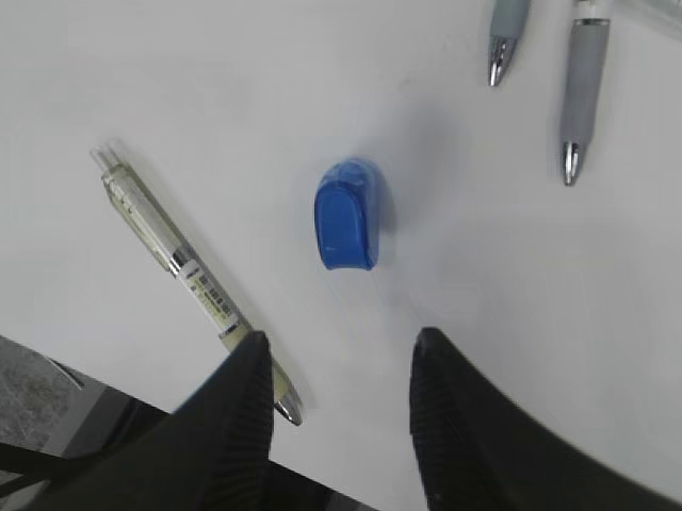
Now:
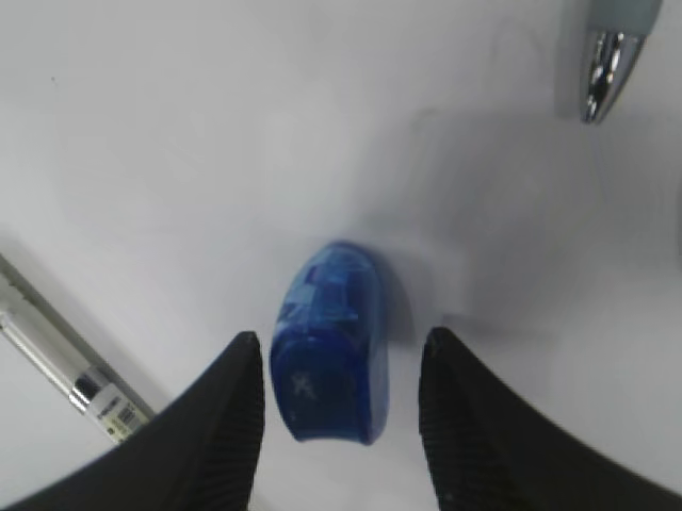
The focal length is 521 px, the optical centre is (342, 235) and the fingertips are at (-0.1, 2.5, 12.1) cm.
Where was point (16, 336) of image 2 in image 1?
[139, 221]
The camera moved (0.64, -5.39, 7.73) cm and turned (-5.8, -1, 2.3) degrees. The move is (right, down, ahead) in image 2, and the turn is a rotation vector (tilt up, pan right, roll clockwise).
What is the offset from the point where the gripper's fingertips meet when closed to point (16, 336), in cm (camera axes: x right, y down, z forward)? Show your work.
In image 1: (139, 221)
Lens distortion: small
Without the rotation = (139, 221) rotated by (5.8, 1, -2.3) degrees = (147, 176)
Shift in y = 176 - 336 = -160 px
Pixels from centre = 176 - 235 = -59 px
Depth = (focal length * move down - pixels from centre * move ahead) / shift = (521 * (-5.39) - (-59) * 7.73) / (-160) = (-2808.19 - (-456.07)) / (-160) = -2352.12 / (-160) = 14.7 cm
Right of the camera = (x - centre x) * depth / focal length = (16 - 342) * 14.7 / 521 = -9.2 cm
Down from the camera = (y - centre y) * depth / focal length = (336 - 235) * 14.7 / 521 = 2.8 cm
Offset = (right, down, depth) - fingertips = (-9.2, 2.8, 14.7) - (-0.1, 2.5, 12.1) = (-9.1, 0.3, 2.6) cm
If I closed now, would that point be between the fingertips? no
